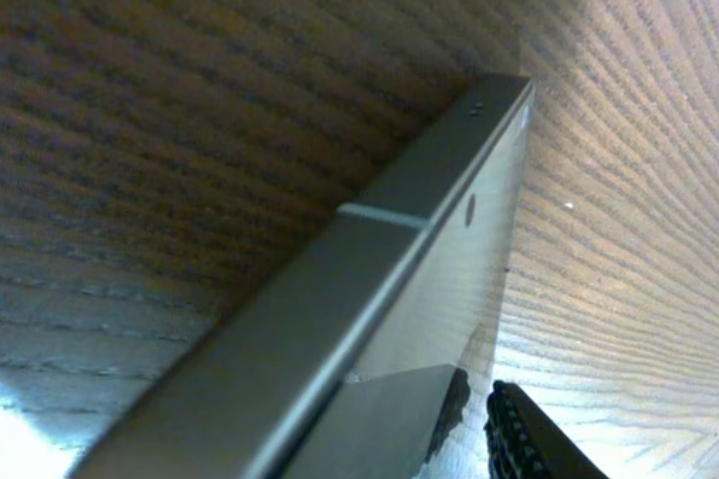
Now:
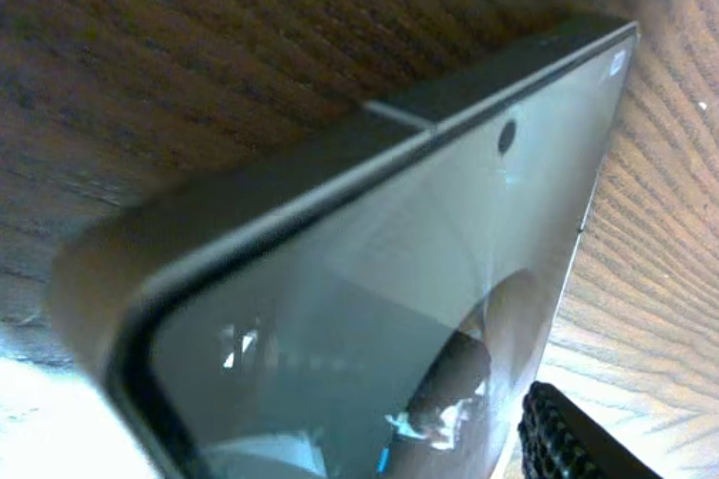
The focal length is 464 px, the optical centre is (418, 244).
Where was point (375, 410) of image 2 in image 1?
out of view
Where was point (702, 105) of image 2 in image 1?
[568, 205]
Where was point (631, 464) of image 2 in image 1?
on the gripper
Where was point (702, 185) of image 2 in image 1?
[590, 264]
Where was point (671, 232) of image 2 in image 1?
[571, 307]
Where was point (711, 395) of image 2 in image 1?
[660, 427]
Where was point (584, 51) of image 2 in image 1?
moved
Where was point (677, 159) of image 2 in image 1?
[557, 250]
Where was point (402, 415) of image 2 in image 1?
out of view
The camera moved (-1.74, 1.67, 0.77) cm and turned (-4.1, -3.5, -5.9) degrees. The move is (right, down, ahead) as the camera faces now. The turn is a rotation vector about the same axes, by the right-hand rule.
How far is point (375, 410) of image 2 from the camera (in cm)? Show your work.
Match in image 1: out of view, so can't triangulate
Estimated depth ≈ 8.8 cm
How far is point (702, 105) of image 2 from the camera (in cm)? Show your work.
Match in image 1: (568, 205)
Lens distortion: small
Corrected for the turn = (568, 205) rotated by (4.1, 3.5, 5.9) degrees = (606, 188)
Shift in x = 606 - 702 = -96 px
Pixels from centre = 606 - 418 = 188 px
Depth = (focal length * move right - pixels from centre * move ahead) / shift = (464 * (-1.74) - 188 * 0.77) / (-96) = (-807.36 - 144.76) / (-96) = -952.12 / (-96) = 9.9 cm
